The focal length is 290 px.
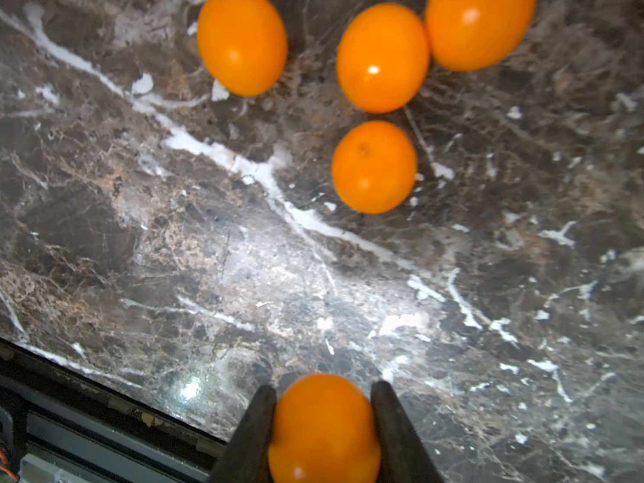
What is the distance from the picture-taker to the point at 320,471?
0.073 metres

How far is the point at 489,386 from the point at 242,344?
13.5 cm

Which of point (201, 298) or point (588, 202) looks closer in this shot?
point (588, 202)

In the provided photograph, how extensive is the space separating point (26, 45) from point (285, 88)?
133mm

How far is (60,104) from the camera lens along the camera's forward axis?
149mm

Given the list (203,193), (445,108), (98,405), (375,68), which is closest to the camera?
(375,68)

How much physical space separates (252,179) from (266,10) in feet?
0.212

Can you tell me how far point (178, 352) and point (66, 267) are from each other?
81mm

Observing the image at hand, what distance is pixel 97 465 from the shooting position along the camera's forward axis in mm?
222

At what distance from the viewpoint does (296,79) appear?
0.420 feet

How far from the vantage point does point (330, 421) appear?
0.253ft

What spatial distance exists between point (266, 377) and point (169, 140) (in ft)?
0.433

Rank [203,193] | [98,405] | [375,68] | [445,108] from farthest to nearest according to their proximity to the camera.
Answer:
[98,405] > [203,193] > [445,108] > [375,68]

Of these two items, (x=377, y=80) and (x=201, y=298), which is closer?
(x=377, y=80)

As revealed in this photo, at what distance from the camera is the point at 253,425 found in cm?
7.6

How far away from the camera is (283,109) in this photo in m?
0.132

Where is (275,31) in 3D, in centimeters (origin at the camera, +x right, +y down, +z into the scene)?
(-1.7, -7.1, 10.5)

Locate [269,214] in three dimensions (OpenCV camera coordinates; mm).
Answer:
(-26, -13, 147)

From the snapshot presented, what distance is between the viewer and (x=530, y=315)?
0.140 m

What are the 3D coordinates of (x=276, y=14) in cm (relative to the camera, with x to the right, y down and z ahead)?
(-1.7, -7.9, 10.7)

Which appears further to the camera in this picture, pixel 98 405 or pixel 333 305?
pixel 98 405

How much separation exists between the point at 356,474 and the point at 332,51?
0.138 meters

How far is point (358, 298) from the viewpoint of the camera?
152 millimetres
